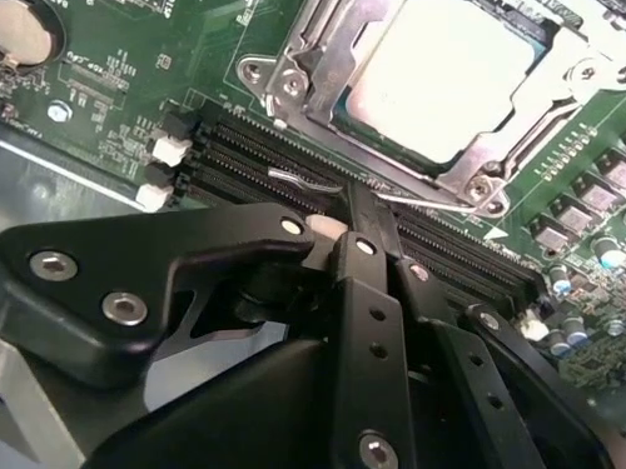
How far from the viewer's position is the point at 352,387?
0.07 metres

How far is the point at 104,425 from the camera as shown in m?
0.07

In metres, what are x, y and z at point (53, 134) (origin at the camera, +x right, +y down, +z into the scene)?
(-0.093, -0.036, 0.179)

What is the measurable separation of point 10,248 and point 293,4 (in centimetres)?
10.5

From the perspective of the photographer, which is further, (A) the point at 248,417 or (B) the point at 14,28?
(B) the point at 14,28

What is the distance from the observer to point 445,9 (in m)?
0.13

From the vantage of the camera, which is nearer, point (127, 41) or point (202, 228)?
point (202, 228)

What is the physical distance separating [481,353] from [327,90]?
89 mm

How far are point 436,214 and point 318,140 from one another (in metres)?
0.05

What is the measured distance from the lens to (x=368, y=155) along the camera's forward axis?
16.6 centimetres

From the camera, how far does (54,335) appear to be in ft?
0.22

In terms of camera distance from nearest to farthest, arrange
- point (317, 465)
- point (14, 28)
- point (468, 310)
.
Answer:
point (317, 465) < point (468, 310) < point (14, 28)

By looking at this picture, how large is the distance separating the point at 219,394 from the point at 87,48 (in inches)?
5.20

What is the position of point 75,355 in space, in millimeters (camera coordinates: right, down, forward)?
(-32, 16, 66)

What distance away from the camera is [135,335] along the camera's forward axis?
0.222 ft

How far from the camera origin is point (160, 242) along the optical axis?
8.7 cm

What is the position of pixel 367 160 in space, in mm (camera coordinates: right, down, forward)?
(19, -25, 168)

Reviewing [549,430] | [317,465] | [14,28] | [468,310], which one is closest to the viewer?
[317,465]

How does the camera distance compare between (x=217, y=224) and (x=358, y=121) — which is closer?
(x=217, y=224)

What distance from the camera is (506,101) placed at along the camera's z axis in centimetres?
14.4

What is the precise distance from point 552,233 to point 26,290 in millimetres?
162

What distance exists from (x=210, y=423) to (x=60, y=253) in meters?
0.03

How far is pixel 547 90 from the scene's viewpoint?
0.462 feet
